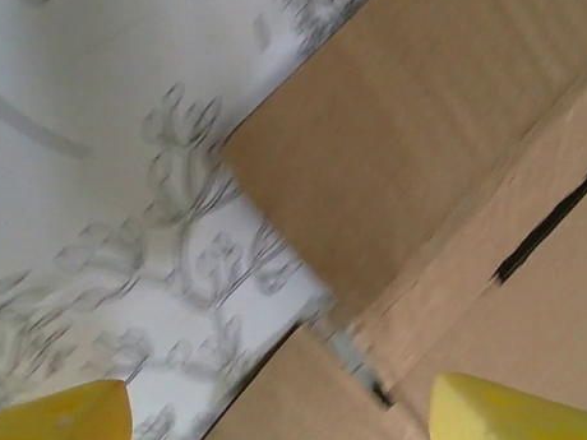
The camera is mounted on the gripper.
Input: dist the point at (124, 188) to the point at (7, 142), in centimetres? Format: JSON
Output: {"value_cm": 2.0}
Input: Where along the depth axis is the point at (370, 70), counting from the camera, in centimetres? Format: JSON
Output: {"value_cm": 10.3}
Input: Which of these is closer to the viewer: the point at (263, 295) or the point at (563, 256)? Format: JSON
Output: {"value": "point at (263, 295)"}
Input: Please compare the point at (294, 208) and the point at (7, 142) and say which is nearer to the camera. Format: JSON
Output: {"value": "point at (7, 142)"}
